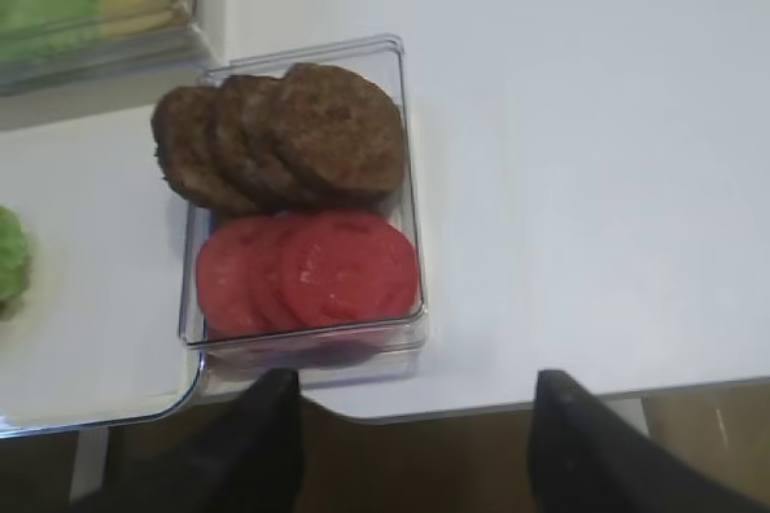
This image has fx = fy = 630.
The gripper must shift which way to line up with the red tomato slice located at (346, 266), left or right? Left.
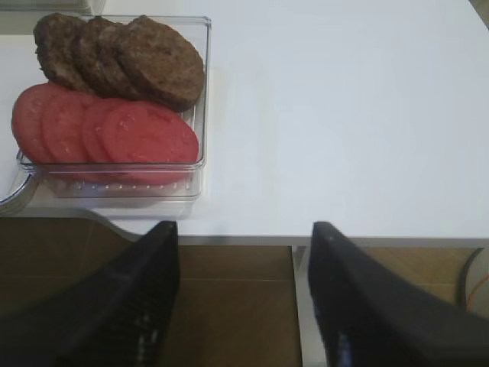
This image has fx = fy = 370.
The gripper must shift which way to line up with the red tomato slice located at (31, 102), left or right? Left.
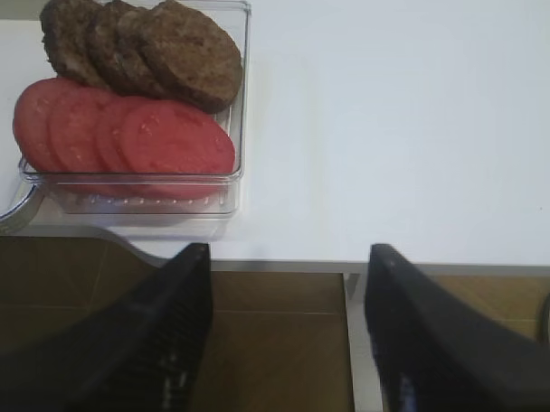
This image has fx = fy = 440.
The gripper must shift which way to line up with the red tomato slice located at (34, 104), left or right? Left.
